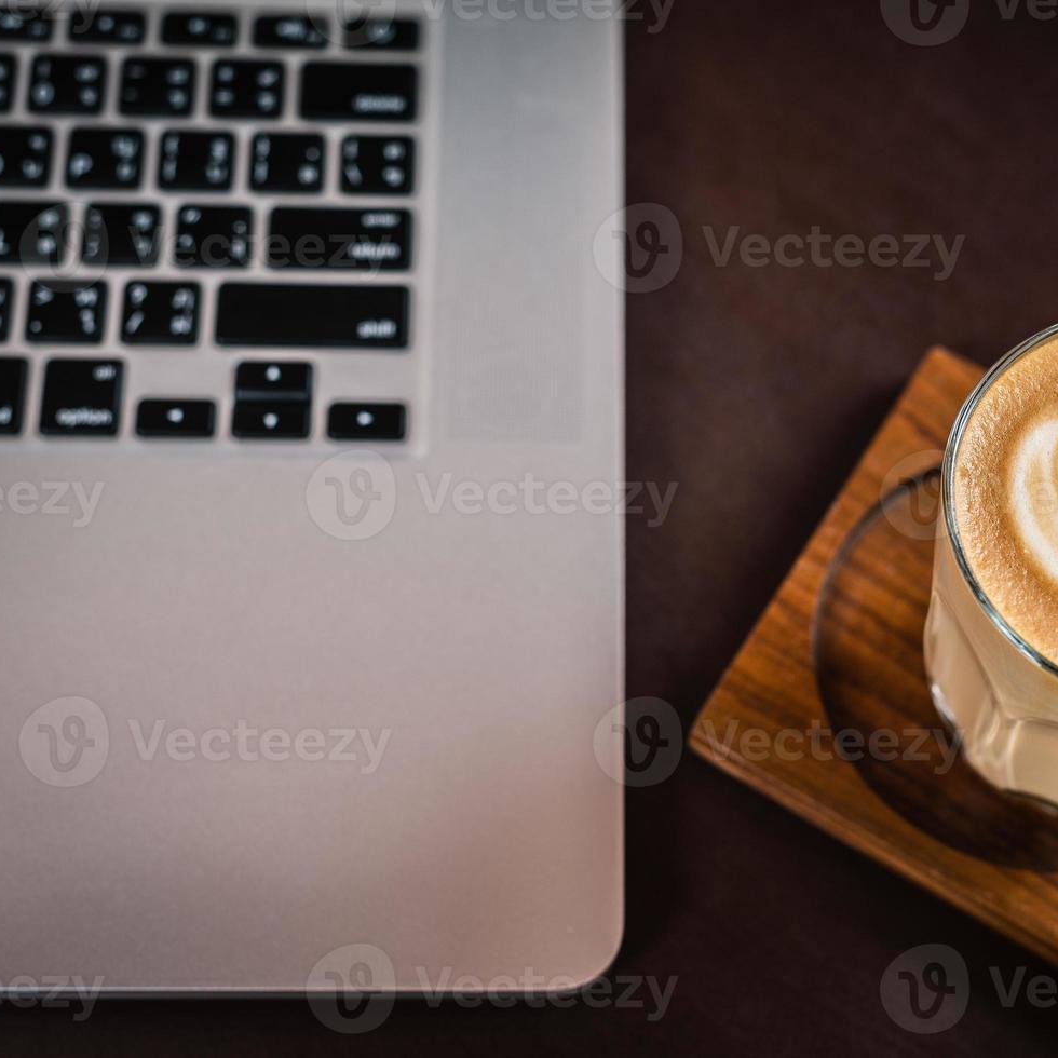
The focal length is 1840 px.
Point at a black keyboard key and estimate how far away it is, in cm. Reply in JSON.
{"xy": [312, 315], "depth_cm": 39.4}
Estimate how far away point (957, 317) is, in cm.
43.2
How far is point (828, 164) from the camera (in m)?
0.45
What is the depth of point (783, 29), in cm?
46.1
